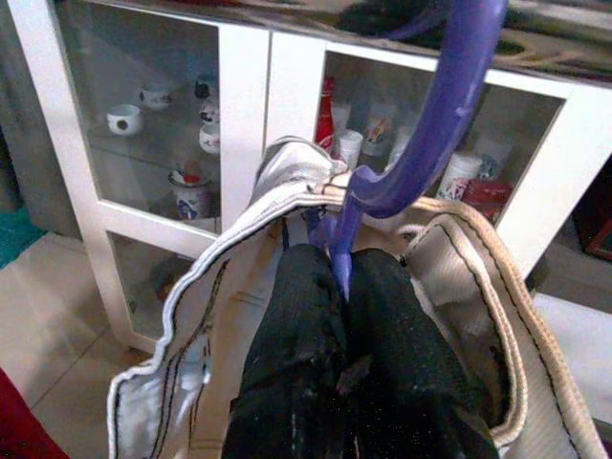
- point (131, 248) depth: 758 mm.
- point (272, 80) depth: 442 mm.
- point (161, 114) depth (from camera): 722 mm.
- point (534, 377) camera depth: 82 mm.
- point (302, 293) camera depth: 69 mm.
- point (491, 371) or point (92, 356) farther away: Point (92, 356).
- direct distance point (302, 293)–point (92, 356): 1028 mm.
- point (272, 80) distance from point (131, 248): 486 mm.
